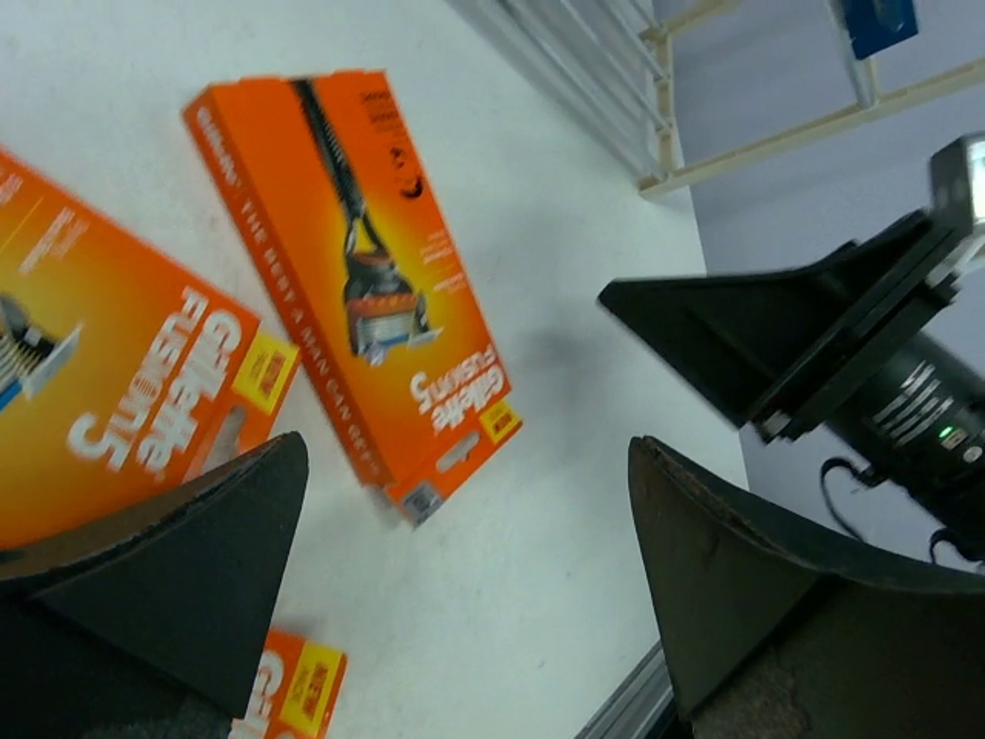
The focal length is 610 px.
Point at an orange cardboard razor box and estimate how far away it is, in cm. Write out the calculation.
Location: (313, 162)
Edge pixels: (275, 79), (465, 476)
Size in the image = sqrt((465 - 275)**2 + (476 - 79)**2) = 440 px
Physical size ~ 19.3 cm
Depth = focal length * physical size / size in the image = 610 * 19.3 / 440 = 26.8 cm
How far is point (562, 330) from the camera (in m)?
0.426
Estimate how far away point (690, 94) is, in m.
0.714
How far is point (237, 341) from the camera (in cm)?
21.4
